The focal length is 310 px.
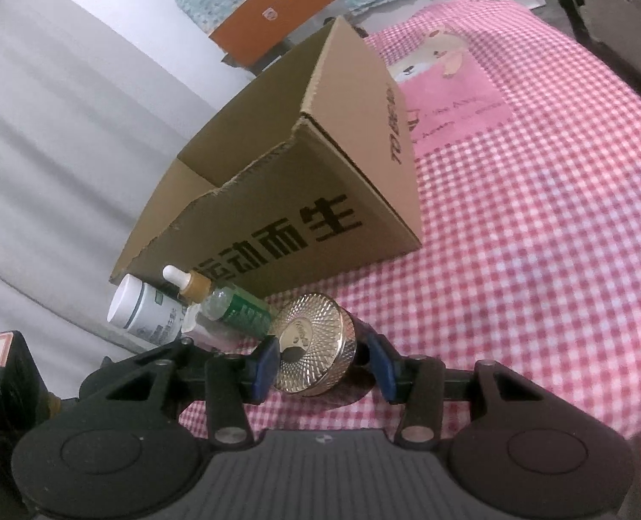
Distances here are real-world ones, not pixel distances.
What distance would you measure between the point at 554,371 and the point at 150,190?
58.75 inches

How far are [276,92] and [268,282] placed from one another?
0.221 meters

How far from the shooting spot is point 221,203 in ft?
0.543

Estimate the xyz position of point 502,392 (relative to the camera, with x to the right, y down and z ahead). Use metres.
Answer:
(0.049, 0.035, 0.070)

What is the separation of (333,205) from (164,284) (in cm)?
18.5

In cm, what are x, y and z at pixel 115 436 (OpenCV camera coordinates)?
(-4.1, 3.5, 4.7)

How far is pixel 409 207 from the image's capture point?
0.182 m

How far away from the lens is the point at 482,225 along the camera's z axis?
0.163 m

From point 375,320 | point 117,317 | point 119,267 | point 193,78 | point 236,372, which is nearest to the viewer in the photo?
point 236,372

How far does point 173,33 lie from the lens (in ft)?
4.017

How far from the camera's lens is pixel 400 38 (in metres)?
0.365

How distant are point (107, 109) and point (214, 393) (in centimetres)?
160.7

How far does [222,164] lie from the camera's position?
16.40 inches

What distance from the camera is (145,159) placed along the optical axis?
126.0 centimetres

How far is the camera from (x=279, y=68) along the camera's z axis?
29.6 cm

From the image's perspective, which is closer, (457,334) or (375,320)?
(457,334)

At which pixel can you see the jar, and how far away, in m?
(312, 349), 0.128 m

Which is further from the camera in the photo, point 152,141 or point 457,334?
point 152,141
